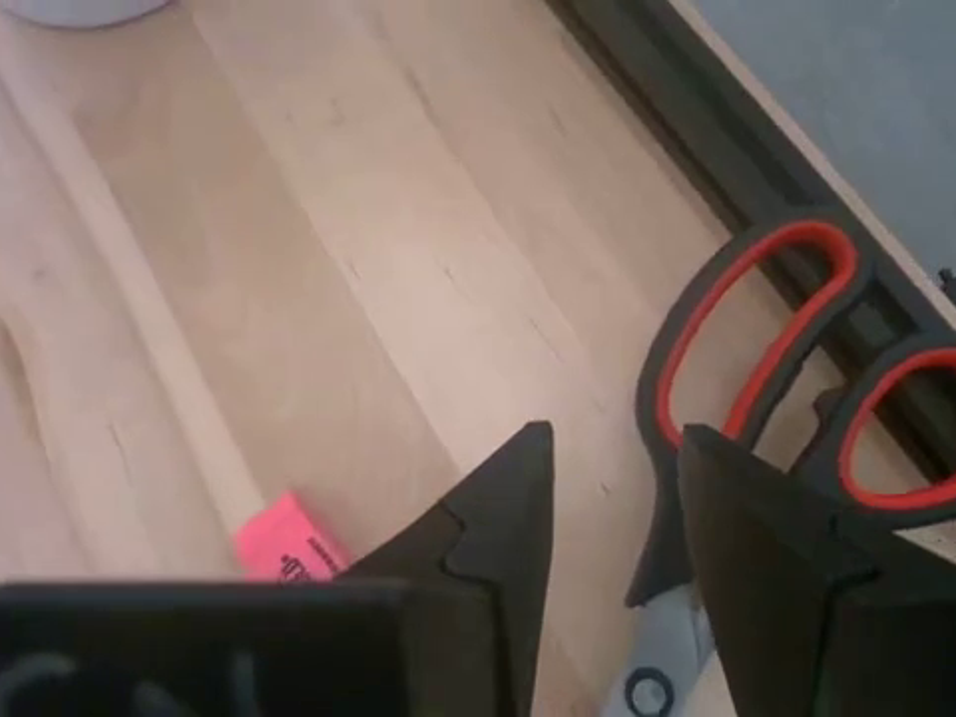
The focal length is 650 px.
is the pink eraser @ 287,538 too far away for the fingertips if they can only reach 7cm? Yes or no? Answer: yes
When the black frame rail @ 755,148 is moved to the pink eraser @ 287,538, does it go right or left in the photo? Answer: left
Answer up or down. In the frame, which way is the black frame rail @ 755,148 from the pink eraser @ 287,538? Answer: up
